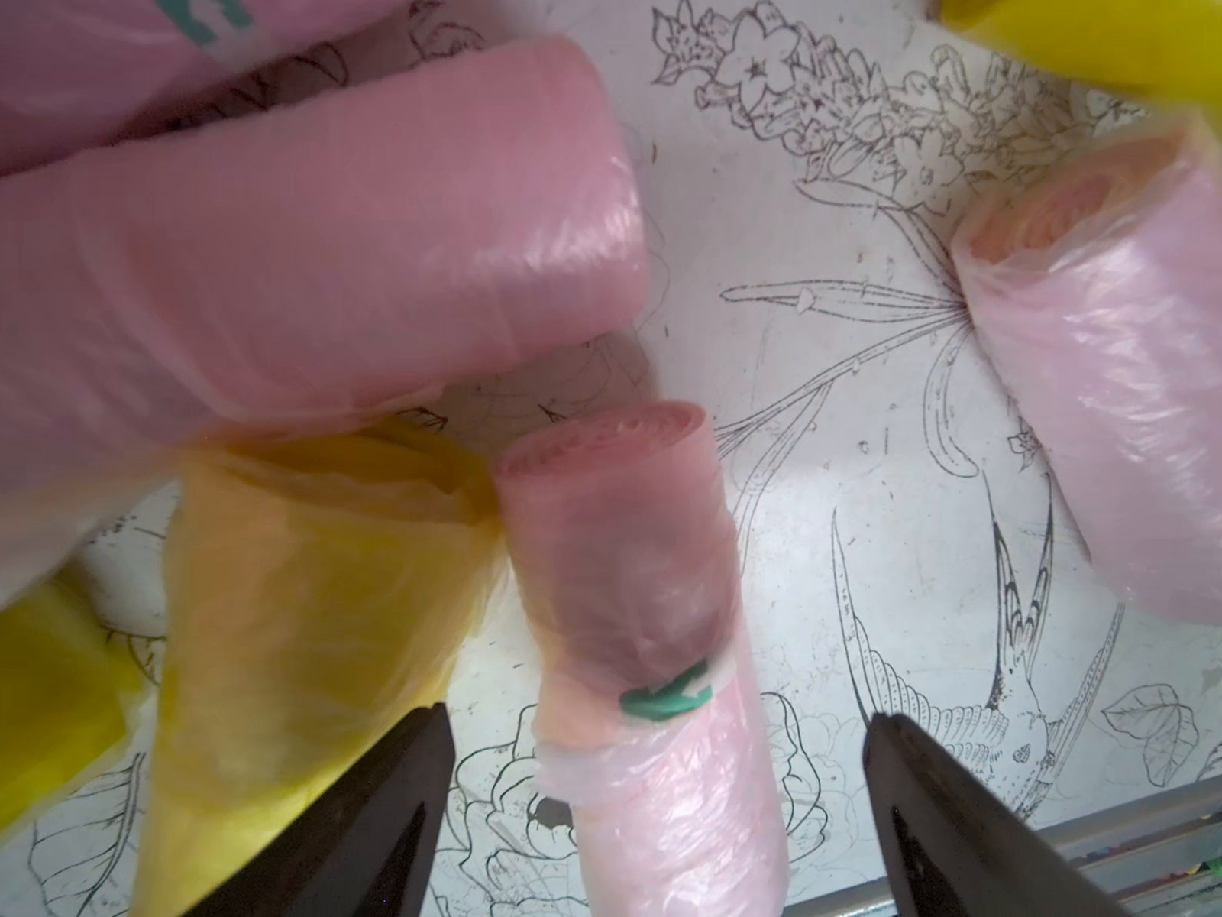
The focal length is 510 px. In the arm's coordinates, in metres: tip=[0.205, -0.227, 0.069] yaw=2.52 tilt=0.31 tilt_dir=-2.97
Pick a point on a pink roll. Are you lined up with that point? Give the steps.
Pink roll: pixel (635, 604)
Spot straight below the gripper: (650, 693)
Error right in the image ~ -0.003 m
Error up in the image ~ 0.019 m
Image right, in the arm's axes = (cos(yaw), sin(yaw)) = (cos(2.52), sin(2.52)) = (-0.813, 0.582)
Image up, in the arm's axes = (-sin(yaw), cos(yaw)) = (-0.582, -0.813)
Move = error right * image right + error up * image up = -0.003 * (-0.813, 0.582) + 0.019 * (-0.582, -0.813) = (-0.009, -0.017) m
New position = tip + move = (0.205, -0.227) + (-0.009, -0.017) = (0.196, -0.244) m
Distance to move = sqrt((-0.009)**2 + (-0.017)**2) = 0.019 m
Lined up (within 0.02 m)? 0.019 < 0.02, so yes
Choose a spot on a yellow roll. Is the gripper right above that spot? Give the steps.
Yellow roll: pixel (311, 604)
Spot straight below the gripper: (650, 693)
Error right in the image ~ -0.058 m
Error up in the image ~ 0.027 m
Image right, in the arm's axes = (cos(yaw), sin(yaw)) = (cos(2.52), sin(2.52)) = (-0.813, 0.582)
Image up, in the arm's axes = (-sin(yaw), cos(yaw)) = (-0.582, -0.813)
Move = error right * image right + error up * image up = -0.058 * (-0.813, 0.582) + 0.027 * (-0.582, -0.813) = (0.031, -0.056) m
New position = tip + move = (0.205, -0.227) + (0.031, -0.056) = (0.236, -0.283) m
Distance to move = sqrt(0.031**2 + (-0.056)**2) = 0.064 m
Lined up (within 0.02 m)? 0.064 >= 0.02, so no
